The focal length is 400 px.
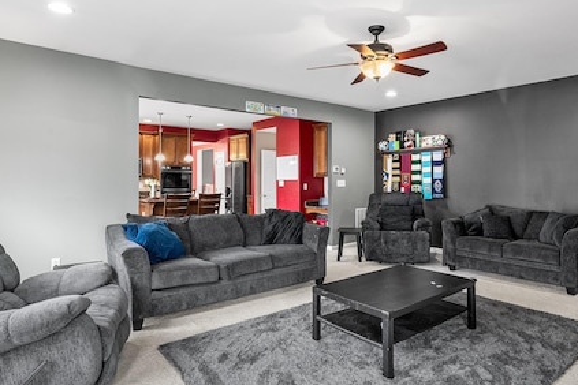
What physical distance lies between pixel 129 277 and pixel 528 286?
409 cm

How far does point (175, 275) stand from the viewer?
3546 mm

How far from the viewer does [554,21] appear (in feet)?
9.69

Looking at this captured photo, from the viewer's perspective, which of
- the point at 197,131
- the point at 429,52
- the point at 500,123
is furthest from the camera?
the point at 197,131

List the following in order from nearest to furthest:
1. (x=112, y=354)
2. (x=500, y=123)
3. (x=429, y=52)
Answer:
(x=112, y=354)
(x=429, y=52)
(x=500, y=123)

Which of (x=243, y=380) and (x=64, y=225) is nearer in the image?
(x=243, y=380)

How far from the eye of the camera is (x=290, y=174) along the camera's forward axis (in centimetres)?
757

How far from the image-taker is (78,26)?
3.44m

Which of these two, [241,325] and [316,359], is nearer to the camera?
[316,359]

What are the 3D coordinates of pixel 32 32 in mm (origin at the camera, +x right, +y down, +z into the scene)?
(-2191, -1392, 3622)

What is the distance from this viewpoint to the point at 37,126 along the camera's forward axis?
4.06 meters

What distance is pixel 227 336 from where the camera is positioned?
124 inches

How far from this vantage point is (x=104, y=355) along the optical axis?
7.86ft

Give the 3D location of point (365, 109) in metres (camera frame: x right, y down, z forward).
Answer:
(1.40, -1.49, 7.03)

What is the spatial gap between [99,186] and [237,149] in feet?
17.4

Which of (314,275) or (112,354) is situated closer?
(112,354)

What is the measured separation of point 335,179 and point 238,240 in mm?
2577

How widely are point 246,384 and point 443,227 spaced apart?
3.61 metres

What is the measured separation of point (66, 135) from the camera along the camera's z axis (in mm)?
4203

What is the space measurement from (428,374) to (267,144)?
6.90 metres

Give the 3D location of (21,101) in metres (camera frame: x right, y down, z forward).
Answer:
(-2.48, -0.86, 3.98)

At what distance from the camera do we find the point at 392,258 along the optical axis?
541cm

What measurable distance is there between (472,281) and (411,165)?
3.70 meters
